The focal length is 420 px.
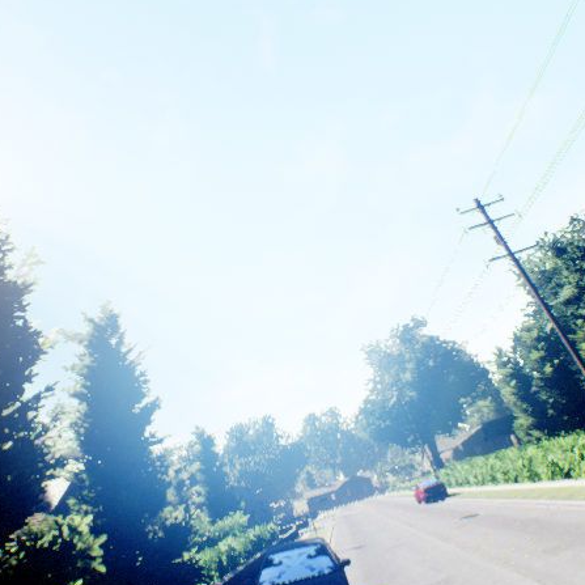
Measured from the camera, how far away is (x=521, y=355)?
6972 cm

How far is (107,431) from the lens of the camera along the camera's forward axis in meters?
12.9

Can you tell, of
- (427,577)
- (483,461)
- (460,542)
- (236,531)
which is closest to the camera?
(427,577)

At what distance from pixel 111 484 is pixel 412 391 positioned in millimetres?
56085

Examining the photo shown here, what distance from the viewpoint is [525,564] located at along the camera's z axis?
357 inches

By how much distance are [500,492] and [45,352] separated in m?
24.7

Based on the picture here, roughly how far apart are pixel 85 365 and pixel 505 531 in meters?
14.4

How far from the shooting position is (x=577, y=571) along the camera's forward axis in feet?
25.5

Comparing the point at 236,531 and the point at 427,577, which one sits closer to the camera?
the point at 427,577

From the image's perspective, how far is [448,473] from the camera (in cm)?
4108

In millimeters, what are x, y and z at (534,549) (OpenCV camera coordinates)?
(5699, 6126, 10153)

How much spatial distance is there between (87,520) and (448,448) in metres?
81.1

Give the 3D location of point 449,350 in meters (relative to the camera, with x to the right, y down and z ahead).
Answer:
(23.95, 9.16, 66.33)

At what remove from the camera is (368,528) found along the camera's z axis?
2727cm

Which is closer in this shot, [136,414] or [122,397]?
[122,397]

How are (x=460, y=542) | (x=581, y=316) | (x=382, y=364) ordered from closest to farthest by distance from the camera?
(x=460, y=542) < (x=581, y=316) < (x=382, y=364)

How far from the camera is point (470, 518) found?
18.0 m

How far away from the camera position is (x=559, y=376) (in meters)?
47.2

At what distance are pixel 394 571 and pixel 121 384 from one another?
10326mm

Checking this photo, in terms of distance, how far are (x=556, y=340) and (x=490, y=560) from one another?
59.9 m

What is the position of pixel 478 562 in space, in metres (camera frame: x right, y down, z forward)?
(4.53, 6.67, 10.41)

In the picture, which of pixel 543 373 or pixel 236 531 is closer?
pixel 236 531

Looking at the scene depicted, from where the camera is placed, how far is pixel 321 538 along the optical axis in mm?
9481
